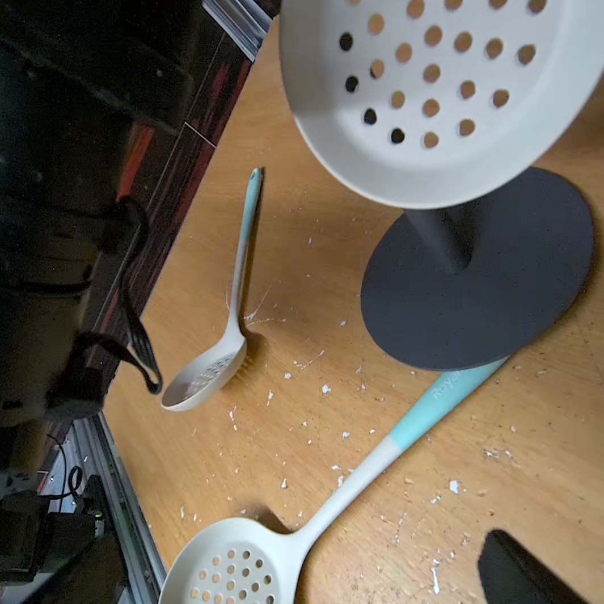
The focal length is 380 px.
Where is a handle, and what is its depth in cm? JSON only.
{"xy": [457, 384], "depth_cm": 22.4}
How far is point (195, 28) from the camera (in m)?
0.113
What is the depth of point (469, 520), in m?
0.206
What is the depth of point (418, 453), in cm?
23.8
